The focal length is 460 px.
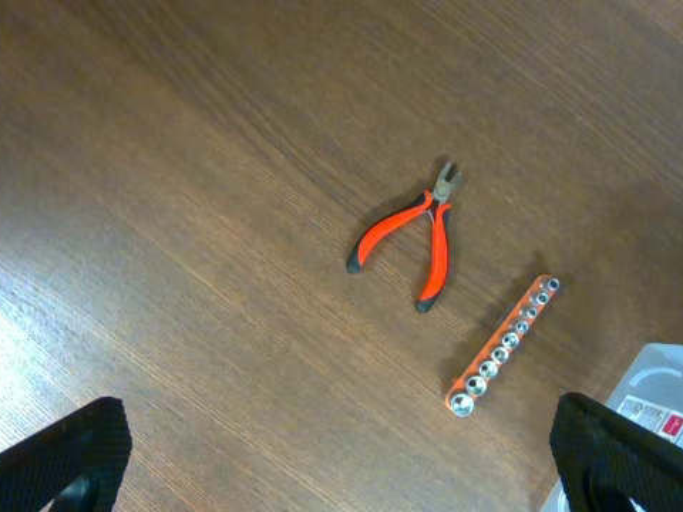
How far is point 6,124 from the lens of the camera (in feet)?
1.15

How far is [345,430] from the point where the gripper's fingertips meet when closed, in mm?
258

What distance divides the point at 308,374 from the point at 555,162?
0.809ft

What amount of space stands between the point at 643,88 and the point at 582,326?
0.19 m

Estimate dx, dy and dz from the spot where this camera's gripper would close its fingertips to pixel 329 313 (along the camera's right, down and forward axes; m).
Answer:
(-0.009, 0.008, 0.246)

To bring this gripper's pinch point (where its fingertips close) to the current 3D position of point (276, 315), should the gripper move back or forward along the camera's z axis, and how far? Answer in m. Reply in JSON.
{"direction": "forward", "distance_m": 0.246}

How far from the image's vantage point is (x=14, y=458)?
6.7 cm

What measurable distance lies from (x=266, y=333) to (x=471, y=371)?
15.1 centimetres

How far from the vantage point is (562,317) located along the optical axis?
34.3 centimetres

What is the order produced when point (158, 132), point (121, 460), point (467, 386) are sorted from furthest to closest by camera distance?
1. point (158, 132)
2. point (467, 386)
3. point (121, 460)

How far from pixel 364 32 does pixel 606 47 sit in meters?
0.19

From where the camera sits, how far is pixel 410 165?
0.35 m

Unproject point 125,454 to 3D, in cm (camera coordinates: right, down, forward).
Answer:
(-4.5, 4.1, 9.6)

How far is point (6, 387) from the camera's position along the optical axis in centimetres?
33.5

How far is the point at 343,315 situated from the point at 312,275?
1.47 inches

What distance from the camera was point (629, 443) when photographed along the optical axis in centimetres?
7.1

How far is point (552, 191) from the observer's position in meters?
0.35

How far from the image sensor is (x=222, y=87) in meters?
0.35

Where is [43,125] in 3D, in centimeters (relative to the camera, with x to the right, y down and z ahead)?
(-22.6, -9.9, 34.9)

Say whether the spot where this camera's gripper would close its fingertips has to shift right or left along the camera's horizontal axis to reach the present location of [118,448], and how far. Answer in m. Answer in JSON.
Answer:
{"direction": "left", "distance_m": 0.045}

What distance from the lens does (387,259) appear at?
344mm

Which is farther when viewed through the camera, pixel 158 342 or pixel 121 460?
pixel 158 342

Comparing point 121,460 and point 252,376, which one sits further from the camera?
point 252,376

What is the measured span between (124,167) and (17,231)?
0.09m

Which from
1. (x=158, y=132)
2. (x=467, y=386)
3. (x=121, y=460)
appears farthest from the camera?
(x=158, y=132)

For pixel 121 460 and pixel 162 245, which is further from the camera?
pixel 162 245

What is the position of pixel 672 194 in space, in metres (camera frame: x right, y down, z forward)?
(0.256, -0.048, 0.352)
